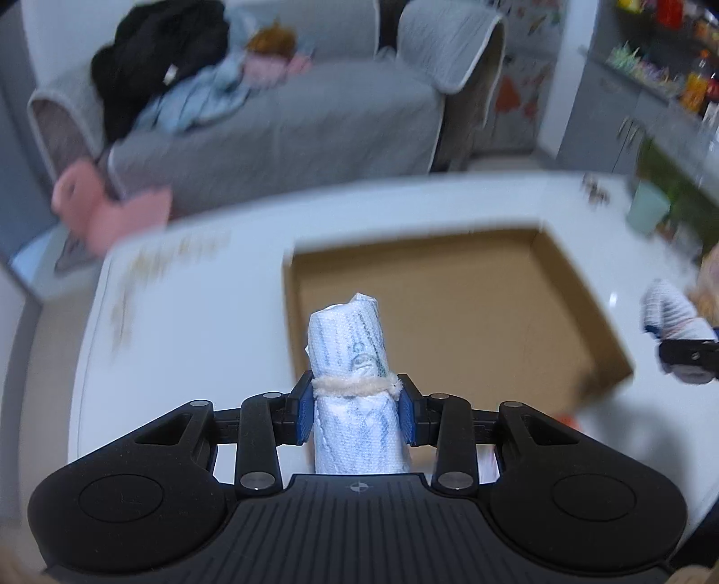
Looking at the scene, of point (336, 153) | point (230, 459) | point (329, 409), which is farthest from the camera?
point (336, 153)

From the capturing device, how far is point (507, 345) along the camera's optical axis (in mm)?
304

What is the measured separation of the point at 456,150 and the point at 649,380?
101.4cm

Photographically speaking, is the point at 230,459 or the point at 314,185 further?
the point at 314,185

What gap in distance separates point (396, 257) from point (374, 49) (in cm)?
110.5

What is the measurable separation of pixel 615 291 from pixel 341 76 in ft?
3.069

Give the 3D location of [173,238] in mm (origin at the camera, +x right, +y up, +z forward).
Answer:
(-232, 111, 371)

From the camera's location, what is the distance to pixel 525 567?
40 millimetres

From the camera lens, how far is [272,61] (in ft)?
2.614

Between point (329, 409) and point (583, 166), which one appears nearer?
point (329, 409)

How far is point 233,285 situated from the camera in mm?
332

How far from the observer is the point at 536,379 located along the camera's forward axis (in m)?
0.285

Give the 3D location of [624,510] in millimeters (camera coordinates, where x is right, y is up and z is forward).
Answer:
(54, -37, 46)

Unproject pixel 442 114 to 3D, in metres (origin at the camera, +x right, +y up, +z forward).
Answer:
(0.261, 0.669, 0.900)

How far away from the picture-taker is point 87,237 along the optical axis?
2.201 feet

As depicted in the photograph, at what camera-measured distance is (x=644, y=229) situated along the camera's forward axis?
40.9 cm

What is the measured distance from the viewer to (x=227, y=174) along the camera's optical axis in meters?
0.825

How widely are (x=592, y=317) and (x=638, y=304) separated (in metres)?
0.117

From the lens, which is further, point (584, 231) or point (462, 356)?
point (584, 231)

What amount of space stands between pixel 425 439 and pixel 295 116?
3.005 ft

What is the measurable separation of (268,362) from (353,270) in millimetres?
132

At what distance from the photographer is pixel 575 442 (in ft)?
0.245

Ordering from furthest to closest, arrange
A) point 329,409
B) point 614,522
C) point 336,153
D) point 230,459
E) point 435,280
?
1. point 336,153
2. point 435,280
3. point 230,459
4. point 329,409
5. point 614,522
